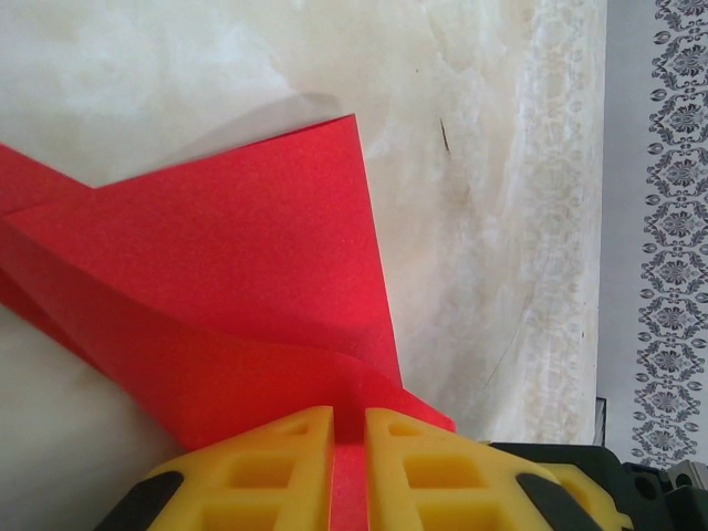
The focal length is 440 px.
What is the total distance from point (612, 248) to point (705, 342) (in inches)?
6.24

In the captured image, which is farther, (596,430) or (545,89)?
(596,430)

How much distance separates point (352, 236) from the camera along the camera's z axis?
10.7 centimetres

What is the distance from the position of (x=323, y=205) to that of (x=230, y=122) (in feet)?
0.089

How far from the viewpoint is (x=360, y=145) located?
0.358 feet

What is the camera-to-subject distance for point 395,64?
0.125 meters

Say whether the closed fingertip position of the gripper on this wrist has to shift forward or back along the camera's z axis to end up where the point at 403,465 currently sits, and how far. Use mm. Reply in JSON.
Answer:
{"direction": "back", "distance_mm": 26}

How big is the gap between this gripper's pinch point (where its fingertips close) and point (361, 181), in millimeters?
58

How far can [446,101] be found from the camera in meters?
0.152

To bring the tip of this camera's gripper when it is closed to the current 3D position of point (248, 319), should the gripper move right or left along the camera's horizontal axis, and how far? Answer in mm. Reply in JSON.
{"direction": "left", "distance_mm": 20}

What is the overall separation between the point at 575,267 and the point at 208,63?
0.370 m

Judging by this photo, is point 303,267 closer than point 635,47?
Yes

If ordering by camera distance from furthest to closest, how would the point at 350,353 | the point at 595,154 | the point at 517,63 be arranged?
the point at 595,154, the point at 517,63, the point at 350,353

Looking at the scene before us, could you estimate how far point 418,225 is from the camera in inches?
5.58

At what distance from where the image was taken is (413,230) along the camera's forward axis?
0.456 feet

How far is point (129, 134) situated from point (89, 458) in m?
0.050

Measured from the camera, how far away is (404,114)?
0.428ft

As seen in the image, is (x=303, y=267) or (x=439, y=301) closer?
(x=303, y=267)

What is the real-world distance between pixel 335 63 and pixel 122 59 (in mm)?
53

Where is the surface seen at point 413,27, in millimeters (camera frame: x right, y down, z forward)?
(20, -74, 131)

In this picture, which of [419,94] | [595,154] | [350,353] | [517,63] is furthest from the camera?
[595,154]

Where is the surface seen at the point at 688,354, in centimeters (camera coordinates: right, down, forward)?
(43.2, 10.8, 54.4)

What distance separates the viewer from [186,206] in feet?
0.239

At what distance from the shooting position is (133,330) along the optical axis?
0.223 ft

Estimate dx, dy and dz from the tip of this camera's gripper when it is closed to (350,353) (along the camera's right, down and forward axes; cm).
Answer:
(0.0, -1.3, 1.8)

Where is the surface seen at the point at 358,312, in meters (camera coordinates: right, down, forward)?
(0.003, 0.011, 0.112)

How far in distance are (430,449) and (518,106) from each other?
198 mm
